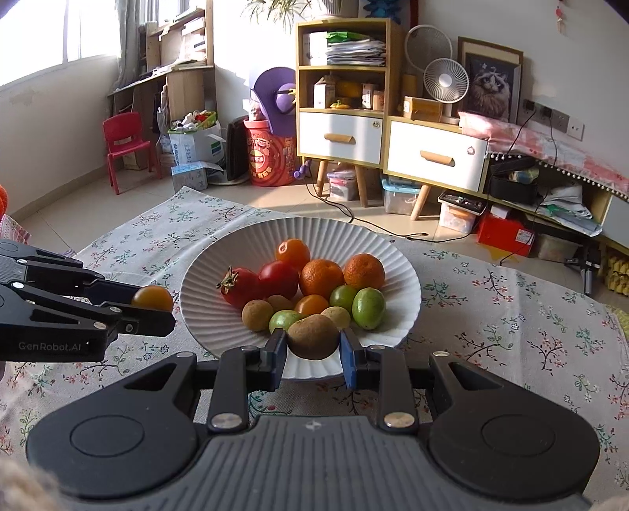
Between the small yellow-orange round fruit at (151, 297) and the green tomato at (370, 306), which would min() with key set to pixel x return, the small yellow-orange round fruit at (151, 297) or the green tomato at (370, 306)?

The small yellow-orange round fruit.

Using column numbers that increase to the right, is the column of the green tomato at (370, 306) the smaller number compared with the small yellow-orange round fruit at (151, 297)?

No.

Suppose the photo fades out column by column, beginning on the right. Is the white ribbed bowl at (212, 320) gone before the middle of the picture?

No.

